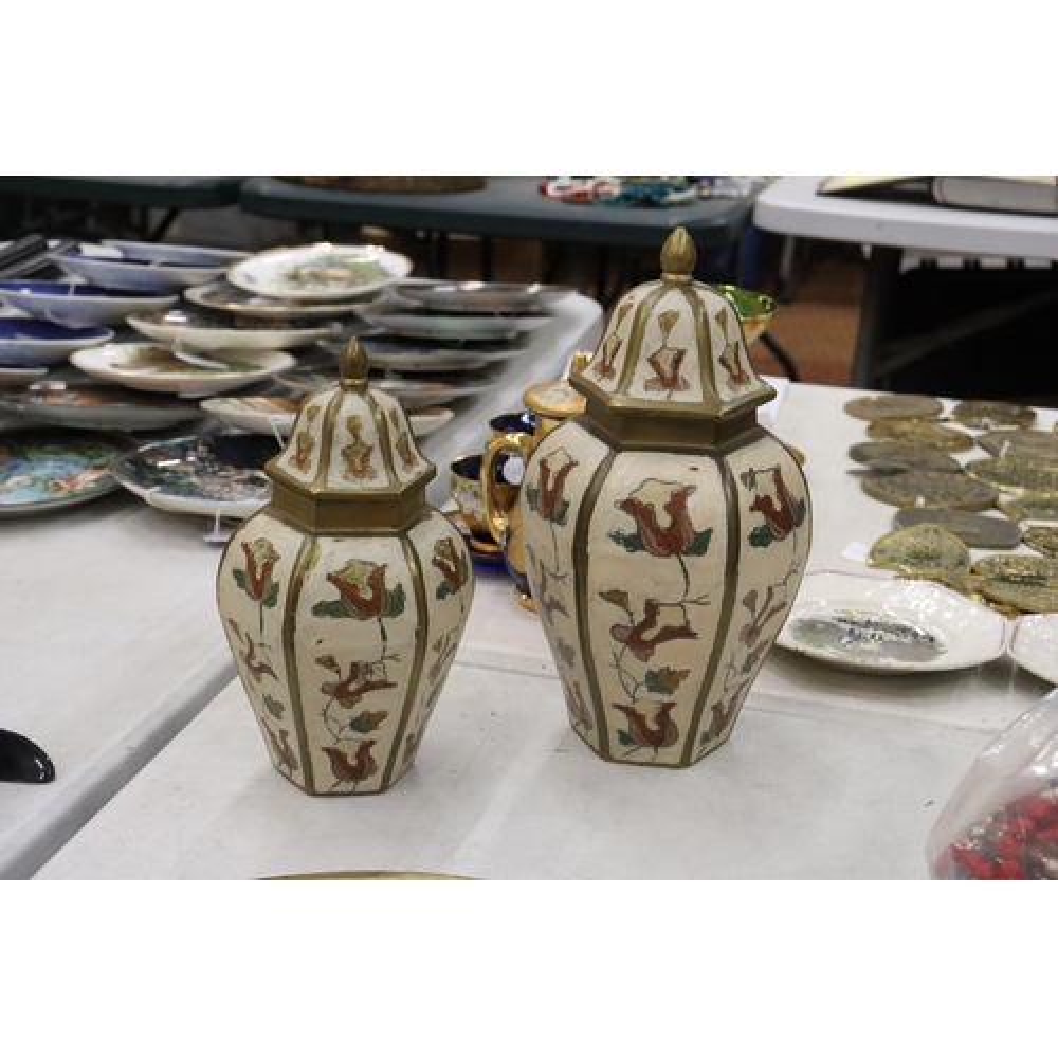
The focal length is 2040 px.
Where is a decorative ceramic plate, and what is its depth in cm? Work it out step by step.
Position in the image: (891, 625)
Opposite edges: (790, 616), (1006, 637)
Span in pixels = √((1006 - 790)² + (637 - 616)²) = 217 px
Real span ≈ 17.6 cm
Depth = focal length · real span / span in pixels = 2040 · 17.6 / 217 = 165.5 cm
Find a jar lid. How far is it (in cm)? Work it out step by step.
Position in the image: (673, 350)
Opposite edges: (618, 430), (709, 286)
Span in pixels = √((709 - 618)² + (430 - 286)²) = 170 px
Real span ≈ 11.5 cm
Depth = focal length · real span / span in pixels = 2040 · 11.5 / 170 = 138.0 cm
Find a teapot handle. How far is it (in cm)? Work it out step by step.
Position in the image: (489, 477)
Opposite edges: (494, 538), (508, 434)
Span in pixels = √((508 - 494)² + (538 - 434)²) = 105 px
Real span ≈ 8.2 cm
Depth = focal length · real span / span in pixels = 2040 · 8.2 / 105 = 159.3 cm
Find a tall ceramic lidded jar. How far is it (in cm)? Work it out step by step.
Position in the image: (665, 525)
Opposite edges: (652, 762), (682, 229)
Span in pixels = √((682 - 652)² + (762 - 229)²) = 534 px
Real span ≈ 36.3 cm
Depth = focal length · real span / span in pixels = 2040 · 36.3 / 534 = 138.7 cm
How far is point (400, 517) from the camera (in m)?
1.36
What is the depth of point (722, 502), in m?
1.36
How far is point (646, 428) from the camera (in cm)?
138.3
